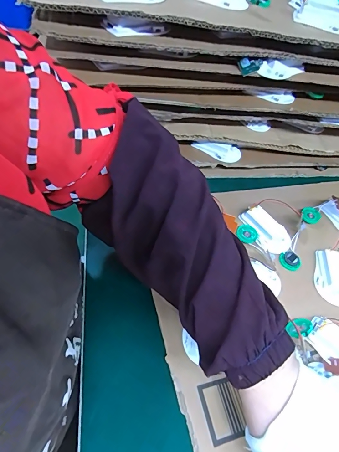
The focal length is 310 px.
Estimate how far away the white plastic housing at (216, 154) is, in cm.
50.1
